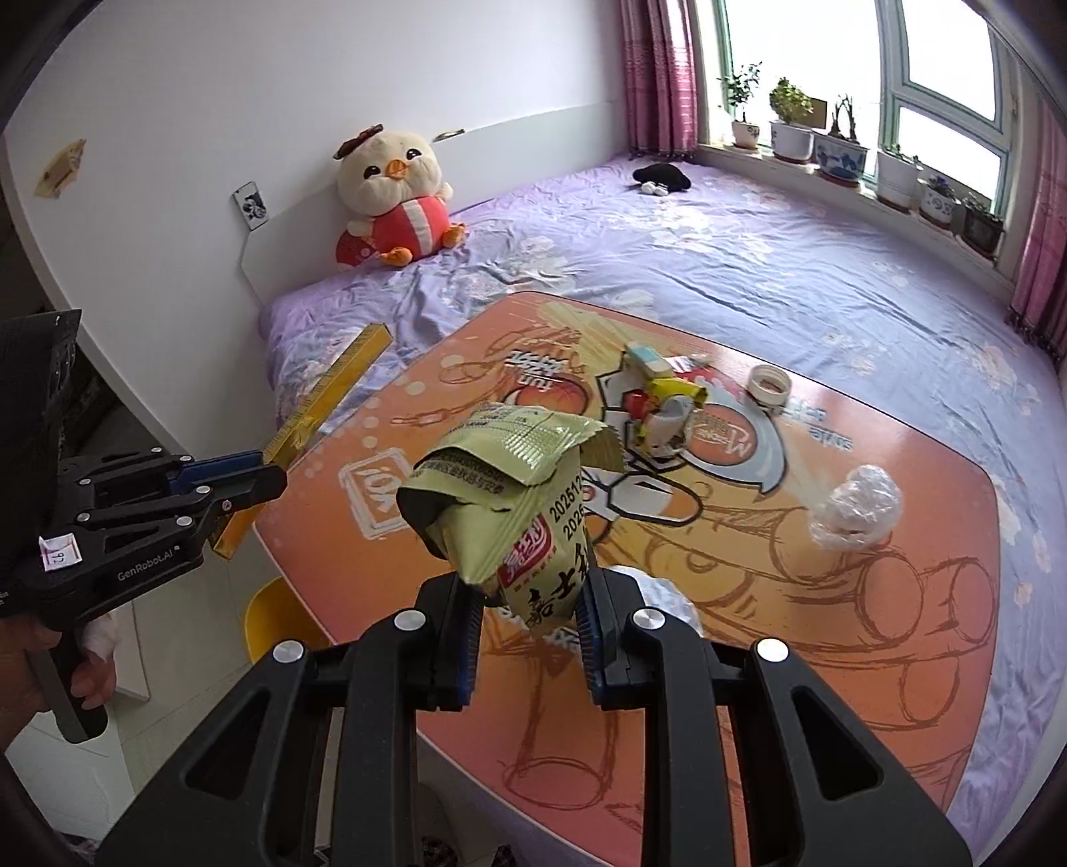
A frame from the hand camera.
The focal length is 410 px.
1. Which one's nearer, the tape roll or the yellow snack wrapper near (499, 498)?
the yellow snack wrapper
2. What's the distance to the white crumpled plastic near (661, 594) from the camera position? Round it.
0.18 metres
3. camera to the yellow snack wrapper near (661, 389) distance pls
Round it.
0.28 metres
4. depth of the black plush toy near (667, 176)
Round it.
1.28 metres
